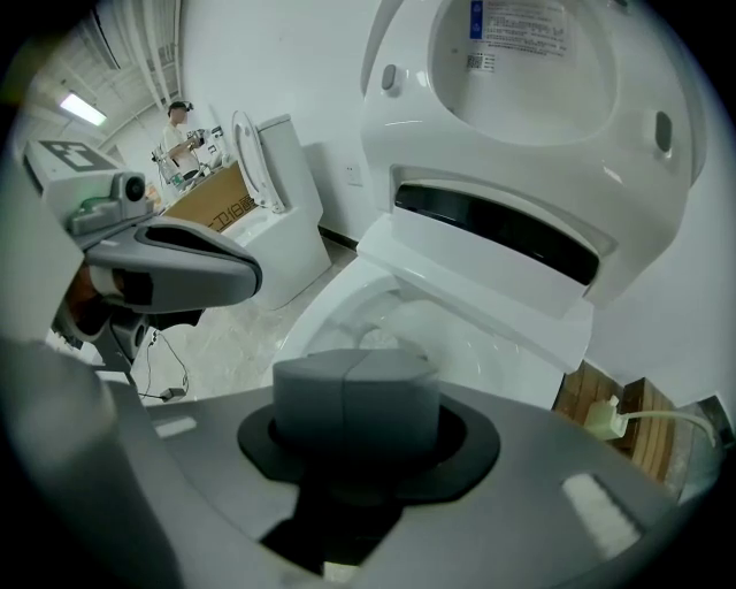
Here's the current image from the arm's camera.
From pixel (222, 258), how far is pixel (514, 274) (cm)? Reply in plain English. Measured point to point, pixel (222, 258) and pixel (514, 274) are 28.4 cm apart.
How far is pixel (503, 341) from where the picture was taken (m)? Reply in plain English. Pixel (503, 341) appears at a camera distance of 0.228 m.
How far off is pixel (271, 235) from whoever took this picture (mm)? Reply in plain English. The depth of pixel (271, 235) is 607 mm.
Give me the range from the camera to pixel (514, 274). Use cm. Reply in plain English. The distance between the lens and pixel (514, 274) is 18.0 cm.
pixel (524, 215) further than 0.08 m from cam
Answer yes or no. yes
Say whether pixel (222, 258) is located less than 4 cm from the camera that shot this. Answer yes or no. no
